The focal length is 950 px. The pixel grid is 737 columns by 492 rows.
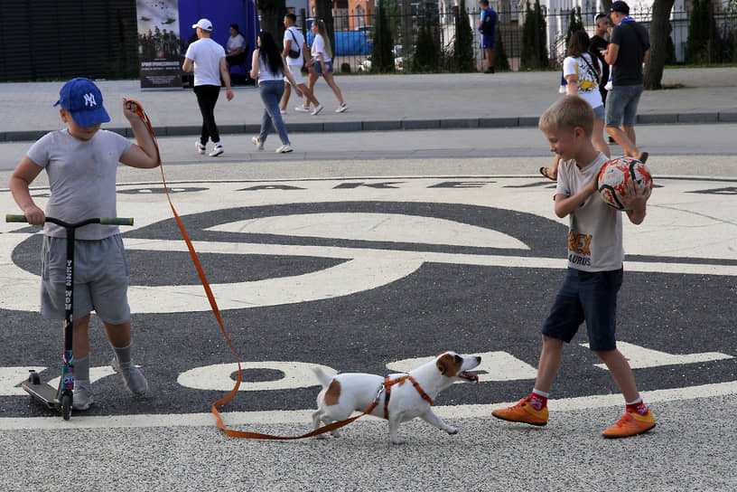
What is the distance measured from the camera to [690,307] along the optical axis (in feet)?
19.9

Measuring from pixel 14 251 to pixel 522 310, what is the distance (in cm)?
452

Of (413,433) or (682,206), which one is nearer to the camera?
(413,433)

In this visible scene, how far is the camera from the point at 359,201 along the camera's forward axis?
1012 cm

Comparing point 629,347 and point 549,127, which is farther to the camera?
point 629,347

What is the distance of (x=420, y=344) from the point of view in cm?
548

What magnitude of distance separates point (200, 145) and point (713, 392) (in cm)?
1131

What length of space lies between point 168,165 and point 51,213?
9289 millimetres

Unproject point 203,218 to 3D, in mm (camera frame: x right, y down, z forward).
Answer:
(-1624, -271, 9406)

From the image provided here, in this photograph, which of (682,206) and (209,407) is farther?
(682,206)

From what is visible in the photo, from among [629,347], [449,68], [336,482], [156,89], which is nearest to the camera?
[336,482]

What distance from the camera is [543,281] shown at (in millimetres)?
6863

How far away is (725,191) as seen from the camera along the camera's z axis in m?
10.1

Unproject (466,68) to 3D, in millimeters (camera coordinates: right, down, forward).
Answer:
(3356, -6078, 32688)

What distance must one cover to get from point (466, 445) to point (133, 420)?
4.99 ft

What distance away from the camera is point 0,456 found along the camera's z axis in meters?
3.87

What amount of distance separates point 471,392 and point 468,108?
16.2 meters

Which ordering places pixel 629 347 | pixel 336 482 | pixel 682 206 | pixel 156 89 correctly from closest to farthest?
pixel 336 482 < pixel 629 347 < pixel 682 206 < pixel 156 89

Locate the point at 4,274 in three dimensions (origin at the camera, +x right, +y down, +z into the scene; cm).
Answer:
(-282, 22, 738)

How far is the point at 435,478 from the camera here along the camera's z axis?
361 cm

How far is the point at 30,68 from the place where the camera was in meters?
33.6

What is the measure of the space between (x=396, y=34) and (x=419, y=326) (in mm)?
33156

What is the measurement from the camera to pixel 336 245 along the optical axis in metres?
8.21
